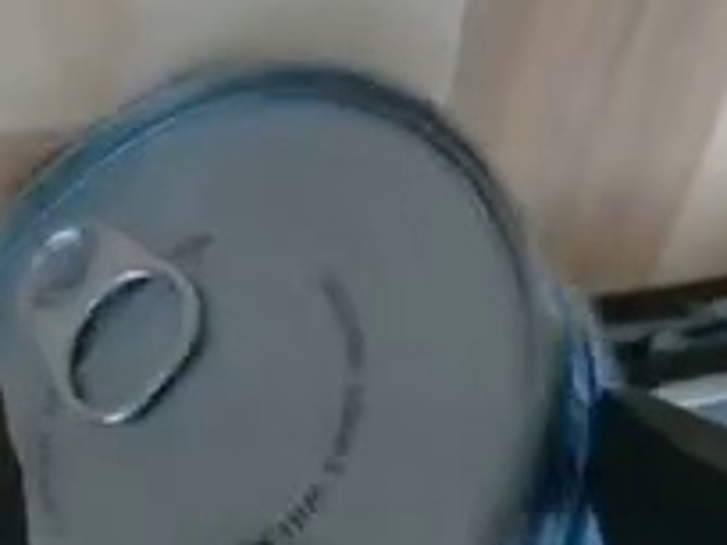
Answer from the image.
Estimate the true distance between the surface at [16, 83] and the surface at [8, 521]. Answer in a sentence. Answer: The distance is about 68 millimeters.
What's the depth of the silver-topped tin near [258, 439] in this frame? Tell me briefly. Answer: Approximately 126 millimeters.
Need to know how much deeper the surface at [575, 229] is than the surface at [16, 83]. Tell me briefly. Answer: About 56 millimeters.
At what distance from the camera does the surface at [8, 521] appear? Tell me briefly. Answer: Estimated at 93 millimeters.
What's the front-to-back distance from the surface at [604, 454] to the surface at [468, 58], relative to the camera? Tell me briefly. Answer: By about 50 millimeters.
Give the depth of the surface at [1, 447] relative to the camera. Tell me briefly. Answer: 94 millimeters or so.
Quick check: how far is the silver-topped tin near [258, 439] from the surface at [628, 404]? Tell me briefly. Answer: Best guess: 41 millimeters.
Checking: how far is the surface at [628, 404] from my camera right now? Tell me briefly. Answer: Close to 107 millimeters.
